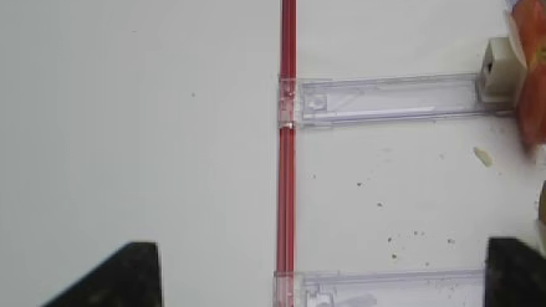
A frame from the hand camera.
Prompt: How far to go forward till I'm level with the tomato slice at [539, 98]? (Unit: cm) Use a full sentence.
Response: Looking down the gripper's axis, the fingertips are behind the tomato slice at [539, 98] by 22.4 centimetres.

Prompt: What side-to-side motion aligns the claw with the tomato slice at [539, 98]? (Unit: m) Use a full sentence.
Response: The left/right gap between the gripper fingers and the tomato slice at [539, 98] measures 0.125 metres right.

